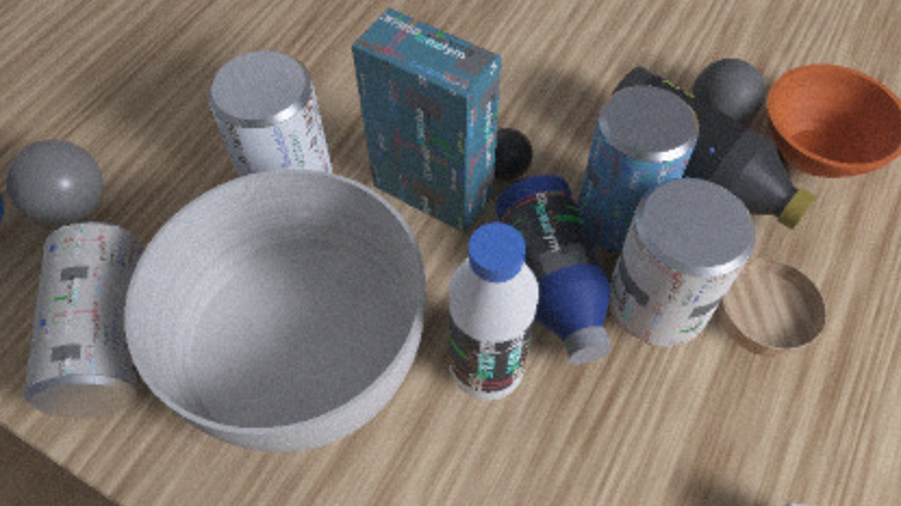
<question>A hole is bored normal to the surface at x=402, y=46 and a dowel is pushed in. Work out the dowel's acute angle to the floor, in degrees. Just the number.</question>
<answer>90</answer>
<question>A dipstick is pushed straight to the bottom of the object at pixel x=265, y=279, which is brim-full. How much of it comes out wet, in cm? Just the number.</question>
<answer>8</answer>
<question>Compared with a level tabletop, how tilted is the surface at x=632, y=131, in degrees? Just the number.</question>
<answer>0</answer>
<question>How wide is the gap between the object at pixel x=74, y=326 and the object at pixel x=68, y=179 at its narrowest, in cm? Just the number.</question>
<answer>3</answer>
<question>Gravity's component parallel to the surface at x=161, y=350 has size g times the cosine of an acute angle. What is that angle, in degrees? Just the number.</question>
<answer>11</answer>
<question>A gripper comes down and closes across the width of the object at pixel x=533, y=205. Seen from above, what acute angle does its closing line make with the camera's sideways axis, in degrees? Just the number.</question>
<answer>13</answer>
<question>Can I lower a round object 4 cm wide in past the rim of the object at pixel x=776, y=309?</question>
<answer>yep</answer>
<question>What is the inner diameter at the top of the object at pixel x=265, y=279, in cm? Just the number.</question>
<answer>18</answer>
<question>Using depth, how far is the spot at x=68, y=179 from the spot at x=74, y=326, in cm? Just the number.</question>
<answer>13</answer>
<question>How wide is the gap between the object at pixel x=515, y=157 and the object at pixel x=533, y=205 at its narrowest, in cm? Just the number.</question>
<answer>3</answer>
